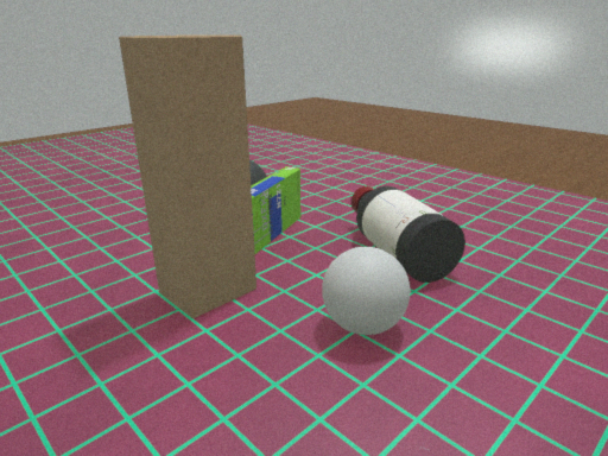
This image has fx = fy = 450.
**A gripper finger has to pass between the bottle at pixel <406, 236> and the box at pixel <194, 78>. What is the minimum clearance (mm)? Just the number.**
107

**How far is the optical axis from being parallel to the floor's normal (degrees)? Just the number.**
66

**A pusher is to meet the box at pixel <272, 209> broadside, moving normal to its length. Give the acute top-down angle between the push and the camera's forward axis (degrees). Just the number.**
65

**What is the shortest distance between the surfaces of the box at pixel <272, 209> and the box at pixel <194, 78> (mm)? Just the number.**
32

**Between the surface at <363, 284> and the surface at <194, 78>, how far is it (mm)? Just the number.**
156

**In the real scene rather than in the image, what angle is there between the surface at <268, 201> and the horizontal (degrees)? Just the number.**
90

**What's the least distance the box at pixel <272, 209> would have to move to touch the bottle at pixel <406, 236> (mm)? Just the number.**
55

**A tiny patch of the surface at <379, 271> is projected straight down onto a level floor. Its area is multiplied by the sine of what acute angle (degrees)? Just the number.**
54

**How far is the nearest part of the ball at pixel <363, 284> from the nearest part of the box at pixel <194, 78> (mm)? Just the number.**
63

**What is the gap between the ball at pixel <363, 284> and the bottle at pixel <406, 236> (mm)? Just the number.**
32

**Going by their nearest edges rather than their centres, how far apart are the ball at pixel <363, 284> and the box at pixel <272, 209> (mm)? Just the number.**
107

